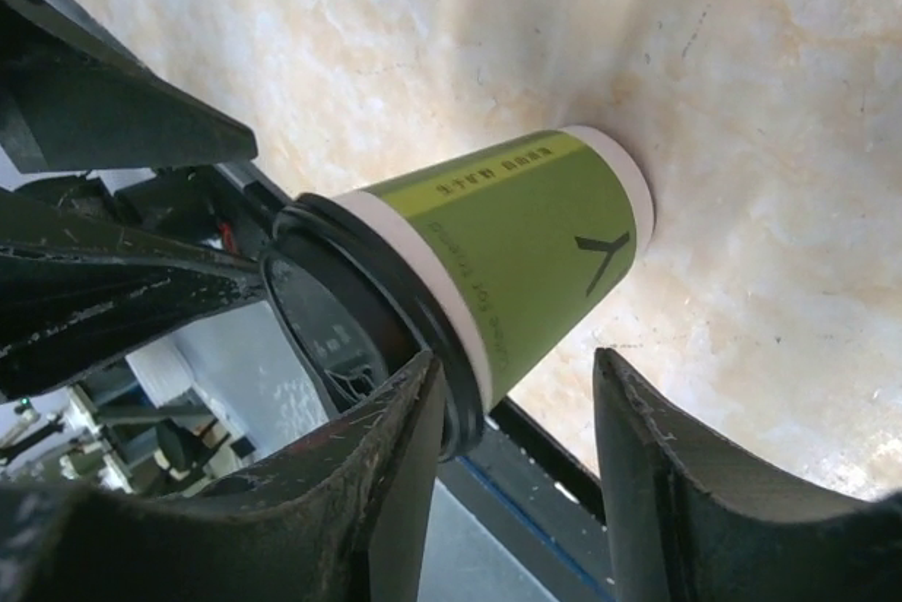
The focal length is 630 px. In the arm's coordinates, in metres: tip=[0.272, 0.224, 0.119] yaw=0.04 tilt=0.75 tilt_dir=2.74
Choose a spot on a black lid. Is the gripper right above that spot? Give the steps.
Black lid: pixel (359, 313)
Where the gripper would land: (721, 204)
Offset right in the picture ≈ -0.038 m
Offset up in the picture ≈ 0.005 m (measured parallel to the ground, though from here the point appears below the landing spot)
Picture right, in the arm's axes = (cos(yaw), sin(yaw)) = (cos(0.04), sin(0.04)) = (0.999, 0.040)
Picture up, in the arm's axes = (-sin(yaw), cos(yaw)) = (-0.040, 0.999)
Move = offset right × picture right + offset up × picture up = -0.038 × (0.999, 0.040) + 0.005 × (-0.040, 0.999) = (-0.038, 0.003) m
Goal = tip + move = (0.272, 0.224) + (-0.038, 0.003) = (0.234, 0.227) m
Distance to move = √((-0.038)² + 0.003²) = 0.038 m
Lined up (within 0.02 m)? 0.038 ≥ 0.02, so no
